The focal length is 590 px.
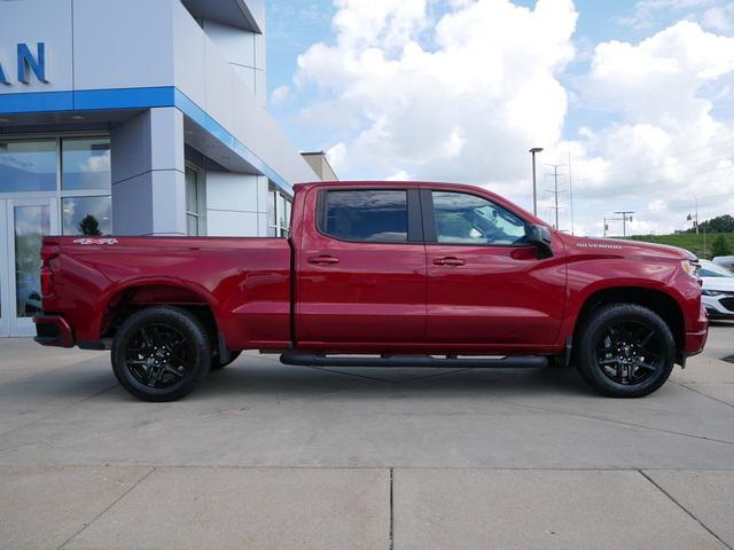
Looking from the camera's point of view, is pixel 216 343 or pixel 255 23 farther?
pixel 255 23

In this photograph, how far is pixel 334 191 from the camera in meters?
5.71

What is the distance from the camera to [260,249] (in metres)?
5.43

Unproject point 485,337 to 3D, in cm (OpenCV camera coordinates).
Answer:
(109, 57, 540)

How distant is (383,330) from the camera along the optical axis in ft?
17.7

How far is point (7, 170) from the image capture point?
11531mm

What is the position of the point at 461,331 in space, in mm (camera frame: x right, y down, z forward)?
(863, 518, 5375)

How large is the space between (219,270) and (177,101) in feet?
17.9

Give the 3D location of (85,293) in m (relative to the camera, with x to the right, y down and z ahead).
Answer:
(-2.61, 0.18, 5.47)

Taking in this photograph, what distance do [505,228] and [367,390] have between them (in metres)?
2.13

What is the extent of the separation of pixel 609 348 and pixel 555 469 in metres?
2.11

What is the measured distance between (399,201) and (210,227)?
10679 millimetres

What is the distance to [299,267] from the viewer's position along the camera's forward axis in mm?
5363

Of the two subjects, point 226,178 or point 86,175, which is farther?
point 226,178

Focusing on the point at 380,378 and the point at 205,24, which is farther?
the point at 205,24

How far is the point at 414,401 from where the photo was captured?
5.53 meters

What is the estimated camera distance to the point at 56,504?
3311mm

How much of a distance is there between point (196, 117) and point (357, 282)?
6.67m

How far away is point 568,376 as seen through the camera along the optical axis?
6.69m

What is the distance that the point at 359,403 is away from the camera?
215 inches

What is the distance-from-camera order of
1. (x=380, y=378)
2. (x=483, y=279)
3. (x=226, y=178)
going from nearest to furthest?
(x=483, y=279) < (x=380, y=378) < (x=226, y=178)

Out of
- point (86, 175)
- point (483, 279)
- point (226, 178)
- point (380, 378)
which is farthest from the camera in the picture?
point (226, 178)

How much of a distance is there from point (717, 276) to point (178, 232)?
11.5 metres
